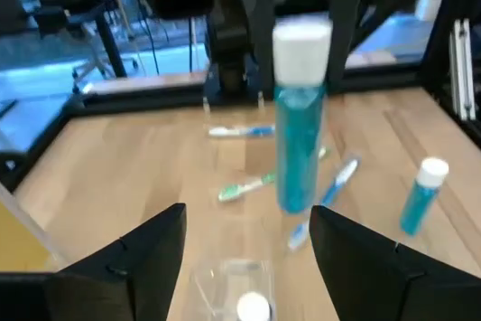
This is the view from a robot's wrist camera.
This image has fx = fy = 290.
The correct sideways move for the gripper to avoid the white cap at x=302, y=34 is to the left.
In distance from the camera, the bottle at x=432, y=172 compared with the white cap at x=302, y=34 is farther.
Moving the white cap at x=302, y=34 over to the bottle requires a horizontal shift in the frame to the right.
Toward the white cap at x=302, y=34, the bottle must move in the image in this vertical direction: up.
